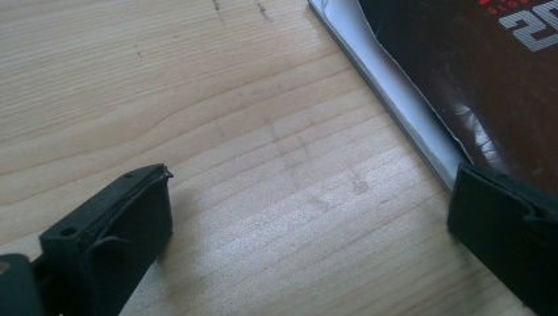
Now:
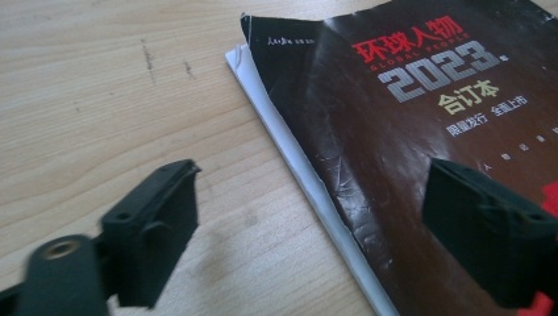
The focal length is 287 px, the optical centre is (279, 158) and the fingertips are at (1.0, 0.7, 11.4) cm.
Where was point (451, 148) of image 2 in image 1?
out of view
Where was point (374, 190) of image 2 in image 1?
[520, 155]
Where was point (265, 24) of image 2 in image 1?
out of view
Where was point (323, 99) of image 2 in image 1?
[437, 45]
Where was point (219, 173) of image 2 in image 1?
[314, 129]
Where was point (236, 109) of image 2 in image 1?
[325, 57]
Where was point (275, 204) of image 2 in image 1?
[388, 169]
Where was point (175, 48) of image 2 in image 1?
out of view
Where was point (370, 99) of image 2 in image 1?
[494, 47]
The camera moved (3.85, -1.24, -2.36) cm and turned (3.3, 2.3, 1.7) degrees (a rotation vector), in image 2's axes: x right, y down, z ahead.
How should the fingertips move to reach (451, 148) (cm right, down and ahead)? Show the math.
Same point in image 1: out of view, so can't triangulate
Estimated depth ≈ 13.9 cm
Right of the camera = (x - centre x) · depth / focal length = (451 - 279) · 13.9 / 287 = 8.3 cm
Down from the camera = (y - centre y) · depth / focal length = (148 - 158) · 13.9 / 287 = -0.5 cm
From the fingertips = (right, down, depth) - fingertips = (8.3, -0.5, 13.9) - (1.0, 0.7, 11.4) = (7.3, -1.2, 2.5) cm
Between the fingers? no
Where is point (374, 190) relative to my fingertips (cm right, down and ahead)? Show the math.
Same point in image 1: (520, 155)
Lens distortion: small
Corrected for the turn = (520, 155) rotated by (-3.3, -2.3, -1.7) degrees = (501, 165)
Disparity in x = 501 - 374 = 127 px
Pixels from centre = 501 - 279 = 222 px
Depth = (focal length · move right - pixels from centre · move ahead) / disparity = (287 · 3.85 - 222 · (-2.36)) / 127 = (1104.95 - (-523.92)) / 127 = 1628.87 / 127 = 12.8 cm
Right of the camera = (x - centre x) · depth / focal length = (374 - 279) · 12.8 / 287 = 4.2 cm
Down from the camera = (y - centre y) · depth / focal length = (190 - 158) · 12.8 / 287 = 1.4 cm
From the fingertips = (right, down, depth) - fingertips = (4.2, 1.4, 12.8) - (1.0, 0.7, 11.4) = (3.2, 0.7, 1.4) cm
Between the fingers? maybe
